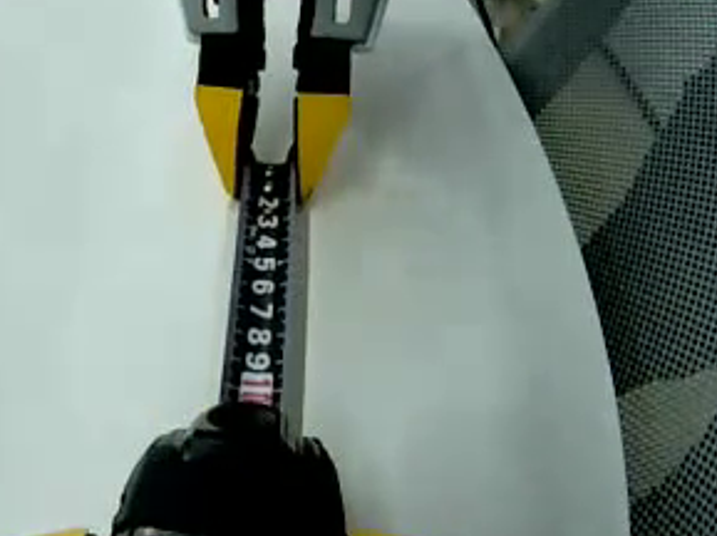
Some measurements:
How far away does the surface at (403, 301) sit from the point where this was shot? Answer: Depth: 8.2 in.
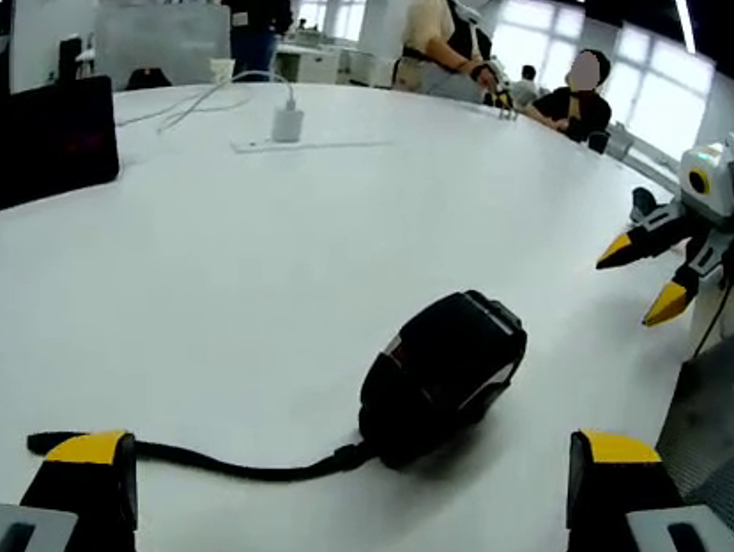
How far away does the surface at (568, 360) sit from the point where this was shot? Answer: Depth: 10.9 in.
